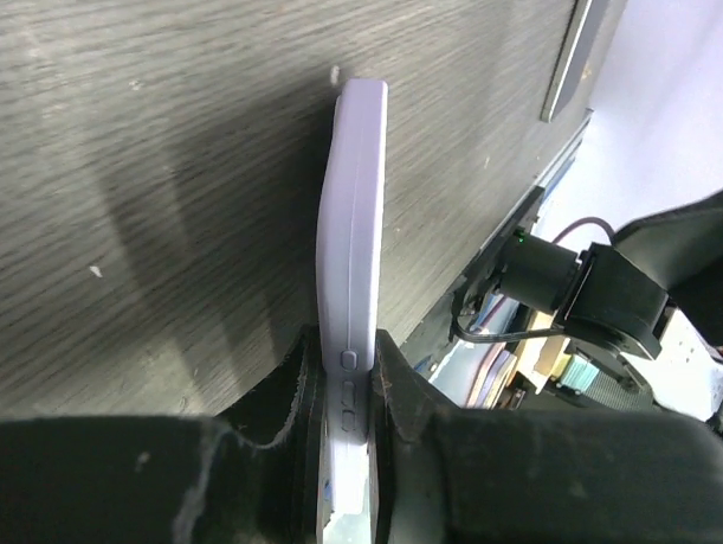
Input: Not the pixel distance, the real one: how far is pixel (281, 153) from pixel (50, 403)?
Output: around 3.1 inches
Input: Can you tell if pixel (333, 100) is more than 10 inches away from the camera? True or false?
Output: false
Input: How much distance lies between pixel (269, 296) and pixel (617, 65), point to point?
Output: around 23.2 inches
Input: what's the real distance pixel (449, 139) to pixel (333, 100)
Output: around 4.1 inches
